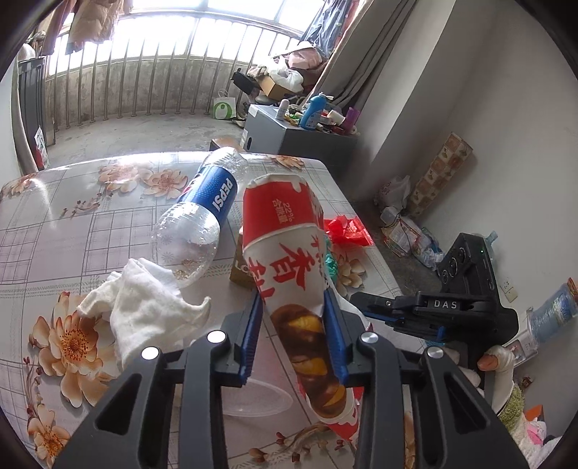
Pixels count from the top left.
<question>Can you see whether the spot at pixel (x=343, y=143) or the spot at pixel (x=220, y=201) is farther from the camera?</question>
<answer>The spot at pixel (x=343, y=143).</answer>
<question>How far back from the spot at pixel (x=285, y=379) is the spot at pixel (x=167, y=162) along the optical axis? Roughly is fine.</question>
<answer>~14 cm.</answer>
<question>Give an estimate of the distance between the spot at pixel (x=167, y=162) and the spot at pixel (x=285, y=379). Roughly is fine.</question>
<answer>~36 cm.</answer>
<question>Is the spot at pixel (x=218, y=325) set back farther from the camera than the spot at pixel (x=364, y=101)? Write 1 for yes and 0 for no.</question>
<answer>0</answer>
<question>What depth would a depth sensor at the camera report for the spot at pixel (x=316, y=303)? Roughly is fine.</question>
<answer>~10 cm.</answer>
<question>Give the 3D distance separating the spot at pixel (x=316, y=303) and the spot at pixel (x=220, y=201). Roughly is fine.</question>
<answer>~17 cm.</answer>
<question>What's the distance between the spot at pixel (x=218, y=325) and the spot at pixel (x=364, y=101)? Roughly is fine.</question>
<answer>~150 cm.</answer>
